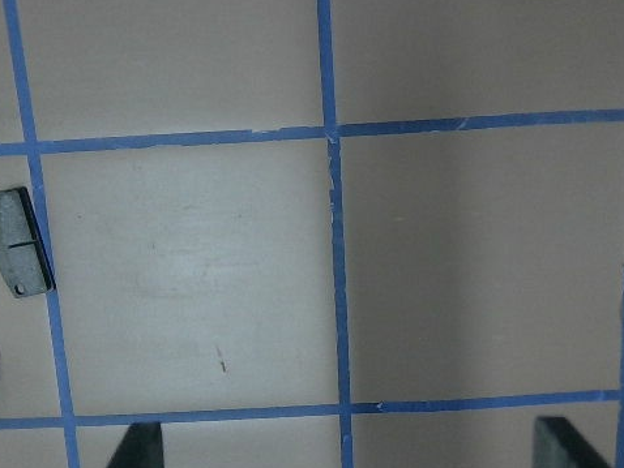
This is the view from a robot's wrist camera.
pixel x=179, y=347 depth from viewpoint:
512 mm.
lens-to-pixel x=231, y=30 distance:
455 mm.
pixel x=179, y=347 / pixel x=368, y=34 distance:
299 mm.
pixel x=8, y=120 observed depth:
467 mm.
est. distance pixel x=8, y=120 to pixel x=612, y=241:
496 mm.
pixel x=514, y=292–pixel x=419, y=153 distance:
143 mm.
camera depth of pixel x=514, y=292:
508 mm.
